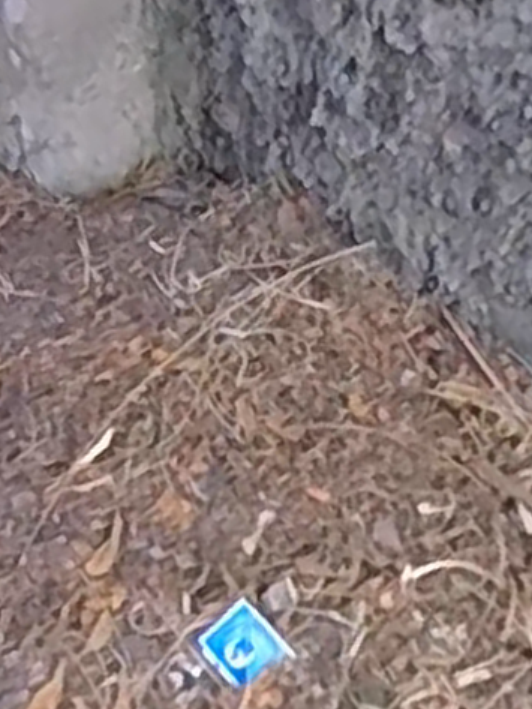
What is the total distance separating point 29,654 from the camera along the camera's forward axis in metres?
1.043

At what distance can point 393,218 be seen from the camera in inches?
49.88

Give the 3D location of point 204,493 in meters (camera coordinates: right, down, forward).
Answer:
(-0.062, 0.134, 1.139)

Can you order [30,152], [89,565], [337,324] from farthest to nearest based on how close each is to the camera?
[30,152], [337,324], [89,565]

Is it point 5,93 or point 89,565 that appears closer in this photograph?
point 89,565

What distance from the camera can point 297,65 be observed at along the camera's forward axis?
125.2 centimetres

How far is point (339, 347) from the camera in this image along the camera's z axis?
4.092ft

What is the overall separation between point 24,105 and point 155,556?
1.944ft

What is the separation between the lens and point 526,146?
1.083 meters

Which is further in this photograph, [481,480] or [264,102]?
[264,102]

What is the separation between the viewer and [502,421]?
1171mm

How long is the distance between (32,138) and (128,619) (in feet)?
2.047

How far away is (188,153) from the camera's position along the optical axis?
1482 mm

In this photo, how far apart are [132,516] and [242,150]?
510 mm

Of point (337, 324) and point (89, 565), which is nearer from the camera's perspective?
point (89, 565)

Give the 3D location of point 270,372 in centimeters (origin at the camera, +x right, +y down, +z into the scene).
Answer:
(0.4, 1.7, 122.5)

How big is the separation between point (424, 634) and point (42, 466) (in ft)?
1.359

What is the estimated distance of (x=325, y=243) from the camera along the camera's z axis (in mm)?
1314

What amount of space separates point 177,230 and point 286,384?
25.4 cm

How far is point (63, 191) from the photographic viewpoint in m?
1.433

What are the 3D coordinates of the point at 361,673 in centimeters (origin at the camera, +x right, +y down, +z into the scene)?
(7.7, 26.1, 99.7)

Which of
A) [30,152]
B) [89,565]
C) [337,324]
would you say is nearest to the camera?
[89,565]

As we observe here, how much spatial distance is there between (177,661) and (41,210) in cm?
60.2
